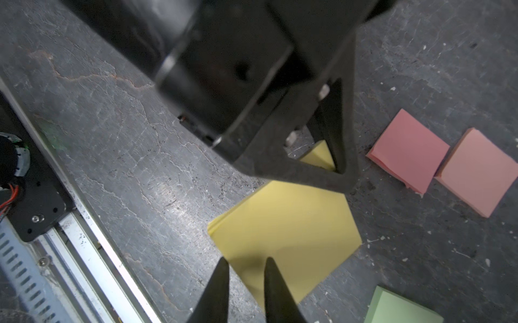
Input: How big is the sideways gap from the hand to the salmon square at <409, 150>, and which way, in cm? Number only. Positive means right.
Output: 20.5
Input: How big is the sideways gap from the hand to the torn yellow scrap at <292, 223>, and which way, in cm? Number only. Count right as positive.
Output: 2.3
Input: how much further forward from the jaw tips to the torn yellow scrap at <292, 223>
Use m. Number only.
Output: 0.013
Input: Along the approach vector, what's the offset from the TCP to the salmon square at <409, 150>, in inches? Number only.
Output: 6.1
